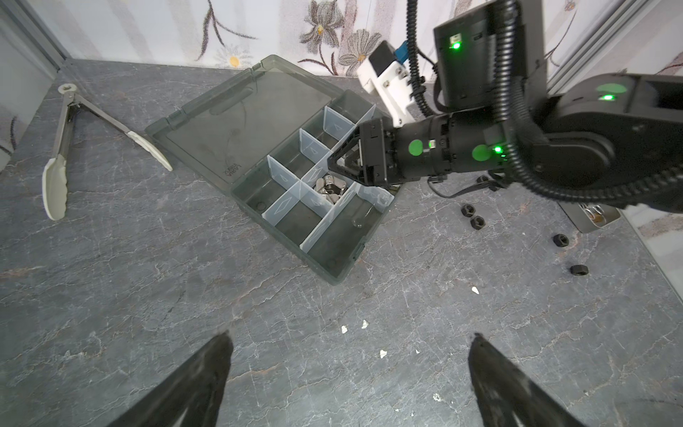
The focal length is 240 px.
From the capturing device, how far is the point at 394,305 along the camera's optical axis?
35.3 centimetres

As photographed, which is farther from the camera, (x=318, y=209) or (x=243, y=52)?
(x=243, y=52)

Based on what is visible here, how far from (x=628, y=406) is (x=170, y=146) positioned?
2.610 ft

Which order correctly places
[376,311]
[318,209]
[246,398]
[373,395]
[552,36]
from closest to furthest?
1. [246,398]
2. [373,395]
3. [376,311]
4. [318,209]
5. [552,36]

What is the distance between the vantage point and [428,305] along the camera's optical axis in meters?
0.361

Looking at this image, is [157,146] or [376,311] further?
[157,146]

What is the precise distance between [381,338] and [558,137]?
0.288 meters

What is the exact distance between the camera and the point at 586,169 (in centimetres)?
14.8

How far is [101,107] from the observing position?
0.411 m

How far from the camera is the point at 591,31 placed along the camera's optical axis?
606 millimetres

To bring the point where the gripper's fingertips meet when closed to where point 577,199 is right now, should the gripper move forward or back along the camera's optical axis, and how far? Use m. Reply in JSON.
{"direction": "forward", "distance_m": 0.062}

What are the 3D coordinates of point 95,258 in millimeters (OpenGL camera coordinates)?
(-332, -59, -312)

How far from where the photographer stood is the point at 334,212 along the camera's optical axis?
35.9cm

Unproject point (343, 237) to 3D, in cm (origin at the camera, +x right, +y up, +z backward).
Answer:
(-1.0, -4.1, -38.2)

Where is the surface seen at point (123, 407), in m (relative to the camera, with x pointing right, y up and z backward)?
(-0.244, -0.198, -0.257)

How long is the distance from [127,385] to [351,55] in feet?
2.136

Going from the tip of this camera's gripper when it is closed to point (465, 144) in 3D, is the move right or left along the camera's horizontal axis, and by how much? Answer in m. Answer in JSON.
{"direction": "right", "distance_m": 0.104}

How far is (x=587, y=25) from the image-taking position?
1.971 ft

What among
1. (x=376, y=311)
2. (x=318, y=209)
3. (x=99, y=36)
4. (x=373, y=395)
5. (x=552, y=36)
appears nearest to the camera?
(x=373, y=395)

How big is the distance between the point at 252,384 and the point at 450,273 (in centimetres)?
31.6

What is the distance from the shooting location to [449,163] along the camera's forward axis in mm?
228

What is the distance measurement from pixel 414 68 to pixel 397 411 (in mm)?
372

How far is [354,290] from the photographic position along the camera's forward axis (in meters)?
0.351

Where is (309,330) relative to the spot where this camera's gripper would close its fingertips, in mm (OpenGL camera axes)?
(-52, -98, -225)

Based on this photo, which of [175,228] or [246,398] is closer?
[246,398]

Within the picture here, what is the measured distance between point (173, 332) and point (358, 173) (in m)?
0.290

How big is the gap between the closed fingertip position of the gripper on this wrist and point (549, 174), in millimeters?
170
